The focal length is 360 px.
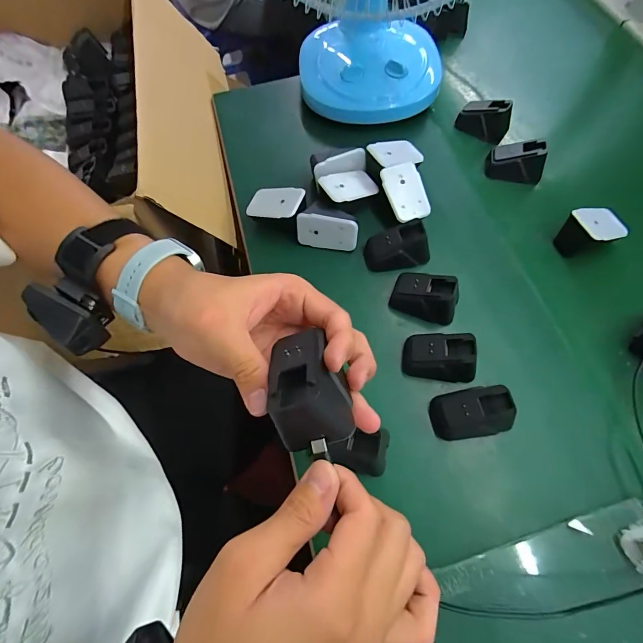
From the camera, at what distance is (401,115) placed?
488 mm

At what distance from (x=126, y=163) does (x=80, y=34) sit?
338 mm

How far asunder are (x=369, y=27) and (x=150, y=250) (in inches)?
18.31

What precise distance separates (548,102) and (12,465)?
1050 millimetres

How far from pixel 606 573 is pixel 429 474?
0.491 ft

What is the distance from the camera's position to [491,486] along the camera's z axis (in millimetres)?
324

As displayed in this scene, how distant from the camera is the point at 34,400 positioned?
269 millimetres

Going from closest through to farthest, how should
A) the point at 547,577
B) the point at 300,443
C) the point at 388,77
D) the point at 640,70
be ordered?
the point at 300,443, the point at 547,577, the point at 388,77, the point at 640,70

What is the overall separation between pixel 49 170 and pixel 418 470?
406 mm

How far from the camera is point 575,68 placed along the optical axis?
726 mm

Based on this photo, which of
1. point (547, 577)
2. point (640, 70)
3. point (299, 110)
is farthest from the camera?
point (640, 70)

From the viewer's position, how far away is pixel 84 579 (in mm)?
258

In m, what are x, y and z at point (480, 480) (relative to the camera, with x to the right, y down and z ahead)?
(0.143, 0.144, 0.326)

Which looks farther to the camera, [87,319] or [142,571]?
[142,571]

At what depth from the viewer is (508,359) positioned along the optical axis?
0.377 meters

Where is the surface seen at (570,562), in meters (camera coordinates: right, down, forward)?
(0.204, 0.197, 0.295)

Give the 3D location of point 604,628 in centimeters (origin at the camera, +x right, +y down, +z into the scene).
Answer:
(21.6, 23.4, 27.5)

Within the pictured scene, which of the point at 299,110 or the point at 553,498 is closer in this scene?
the point at 553,498

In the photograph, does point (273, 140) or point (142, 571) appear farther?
point (273, 140)

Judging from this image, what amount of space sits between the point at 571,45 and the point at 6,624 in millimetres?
1093

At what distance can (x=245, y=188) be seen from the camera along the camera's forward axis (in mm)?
560

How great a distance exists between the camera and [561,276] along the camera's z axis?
0.414 m

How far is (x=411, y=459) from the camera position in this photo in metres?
0.340
